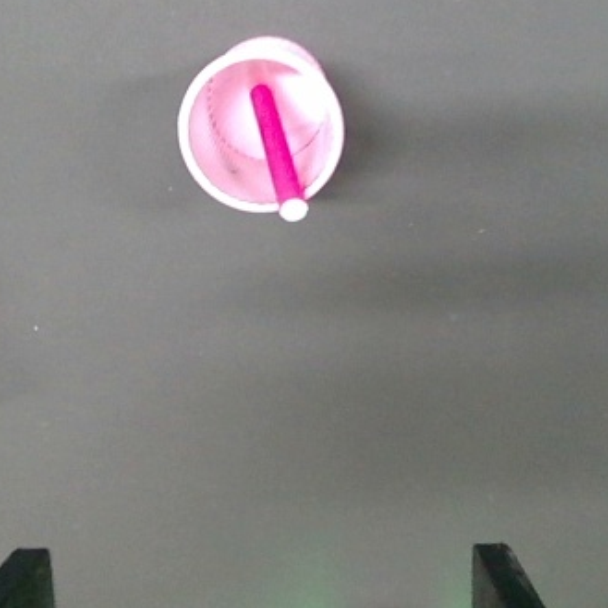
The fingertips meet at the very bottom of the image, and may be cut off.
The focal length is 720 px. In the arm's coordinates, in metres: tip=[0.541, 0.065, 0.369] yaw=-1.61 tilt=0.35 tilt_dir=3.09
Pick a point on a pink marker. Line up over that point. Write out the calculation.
Pink marker: pixel (291, 198)
Going straight down, the gripper lands at: (296, 185)
Error right in the image ~ 0.000 m
Error up in the image ~ 0.021 m
Image right, in the arm's axes = (cos(yaw), sin(yaw)) = (cos(-1.61), sin(-1.61)) = (-0.039, -0.999)
Image up, in the arm's axes = (-sin(yaw), cos(yaw)) = (0.999, -0.039)
Move = error right * image right + error up * image up = 0.000 * (-0.039, -0.999) + 0.021 * (0.999, -0.039) = (0.021, -0.001) m
Goal = tip + move = (0.541, 0.065) + (0.021, -0.001) = (0.562, 0.064) m
Distance to move = sqrt(0.021**2 + (-0.001)**2) = 0.021 m
Lined up before moving (within 0.02 m)? 0.021 >= 0.02, so no
